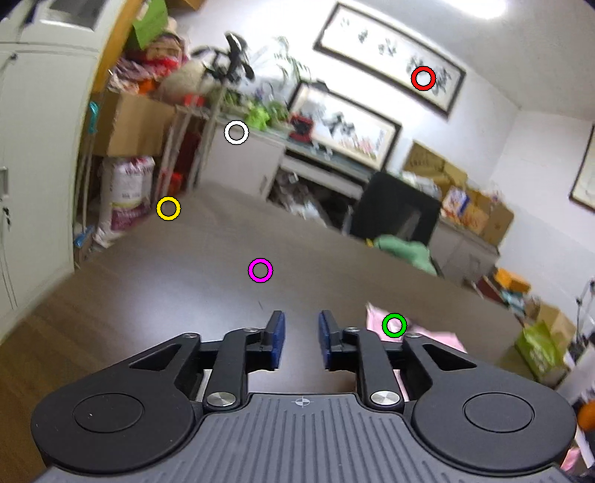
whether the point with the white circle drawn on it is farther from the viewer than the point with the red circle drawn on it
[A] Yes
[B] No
B
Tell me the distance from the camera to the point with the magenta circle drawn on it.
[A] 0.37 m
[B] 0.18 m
A
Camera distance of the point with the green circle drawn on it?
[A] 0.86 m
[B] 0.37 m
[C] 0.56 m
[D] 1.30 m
B
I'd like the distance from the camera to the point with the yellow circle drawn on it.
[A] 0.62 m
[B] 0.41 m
B
